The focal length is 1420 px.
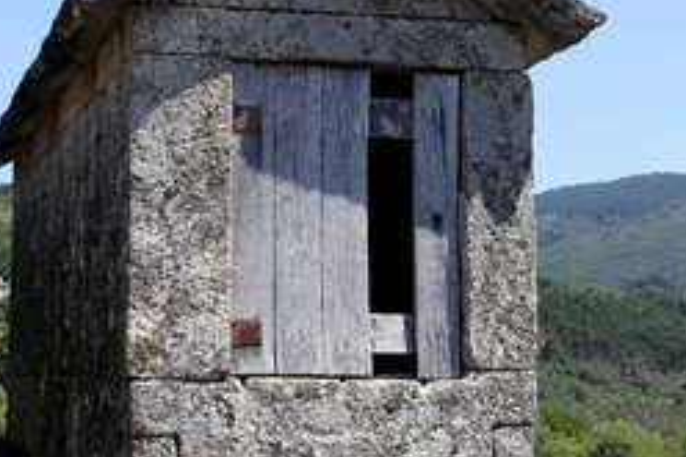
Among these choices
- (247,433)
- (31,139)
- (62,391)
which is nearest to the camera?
(247,433)

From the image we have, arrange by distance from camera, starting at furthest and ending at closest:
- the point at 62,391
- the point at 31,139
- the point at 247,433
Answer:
the point at 31,139 → the point at 62,391 → the point at 247,433

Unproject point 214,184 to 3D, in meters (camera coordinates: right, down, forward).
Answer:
(-0.52, -0.18, 5.75)

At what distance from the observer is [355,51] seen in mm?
6041

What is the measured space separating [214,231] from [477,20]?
60.4 inches

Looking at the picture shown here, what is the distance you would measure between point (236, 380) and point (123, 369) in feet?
1.49

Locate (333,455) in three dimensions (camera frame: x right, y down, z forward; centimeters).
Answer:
(-4, 91, 575)

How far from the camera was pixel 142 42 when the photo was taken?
5713mm

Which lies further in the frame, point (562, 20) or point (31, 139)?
point (31, 139)

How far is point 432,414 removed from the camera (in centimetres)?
592

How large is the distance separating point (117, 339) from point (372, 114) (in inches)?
57.7

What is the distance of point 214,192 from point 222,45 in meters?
0.61

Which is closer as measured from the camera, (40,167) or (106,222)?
(106,222)

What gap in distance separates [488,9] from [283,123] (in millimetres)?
1074

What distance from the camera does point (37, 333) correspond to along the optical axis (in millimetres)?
8299

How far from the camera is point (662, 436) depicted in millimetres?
76017

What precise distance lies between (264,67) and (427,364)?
4.66ft

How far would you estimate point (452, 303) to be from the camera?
6.13 metres

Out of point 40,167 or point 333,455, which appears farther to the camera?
point 40,167

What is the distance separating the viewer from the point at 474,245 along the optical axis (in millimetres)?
6149

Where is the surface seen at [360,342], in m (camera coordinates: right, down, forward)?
(0.07, 0.47, 5.93)

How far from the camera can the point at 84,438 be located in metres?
6.48

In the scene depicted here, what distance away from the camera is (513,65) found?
248 inches
